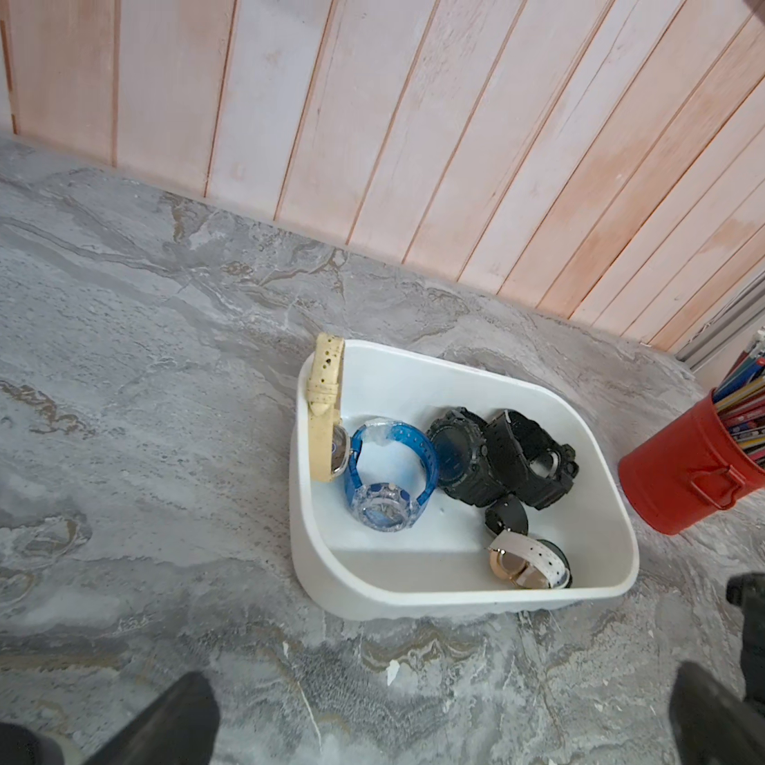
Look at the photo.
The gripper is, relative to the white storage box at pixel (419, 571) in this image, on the right.
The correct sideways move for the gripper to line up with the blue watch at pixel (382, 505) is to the left.
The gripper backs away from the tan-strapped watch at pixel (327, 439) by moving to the right.
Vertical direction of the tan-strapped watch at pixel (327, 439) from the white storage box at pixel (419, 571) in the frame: up
